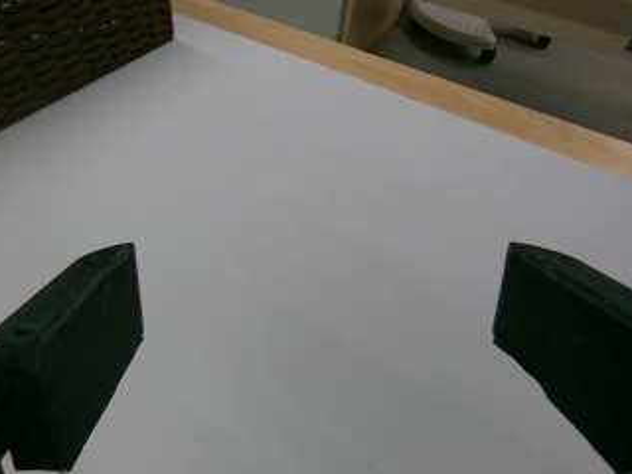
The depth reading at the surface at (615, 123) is 159.2cm.
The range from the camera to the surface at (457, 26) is 172.2cm.
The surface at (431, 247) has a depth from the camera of 30.3cm.
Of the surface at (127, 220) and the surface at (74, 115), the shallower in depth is the surface at (127, 220).
